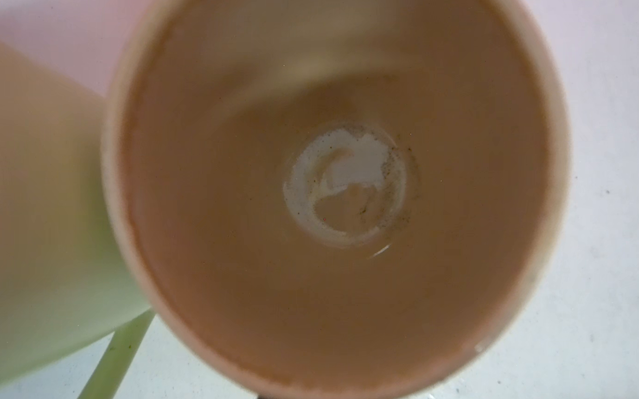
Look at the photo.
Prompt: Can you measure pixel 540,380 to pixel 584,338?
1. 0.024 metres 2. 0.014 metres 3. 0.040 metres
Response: 1

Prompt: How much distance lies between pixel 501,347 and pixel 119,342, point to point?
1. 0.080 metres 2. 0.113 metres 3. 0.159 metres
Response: 3

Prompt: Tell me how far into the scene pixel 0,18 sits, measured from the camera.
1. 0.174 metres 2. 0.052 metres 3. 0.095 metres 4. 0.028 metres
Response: 1

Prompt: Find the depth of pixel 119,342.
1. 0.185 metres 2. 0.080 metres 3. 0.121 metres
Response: 3

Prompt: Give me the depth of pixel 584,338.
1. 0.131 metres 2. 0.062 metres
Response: 1

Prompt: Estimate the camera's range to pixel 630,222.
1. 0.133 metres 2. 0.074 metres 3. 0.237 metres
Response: 1

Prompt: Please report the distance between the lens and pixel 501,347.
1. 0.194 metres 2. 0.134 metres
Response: 2

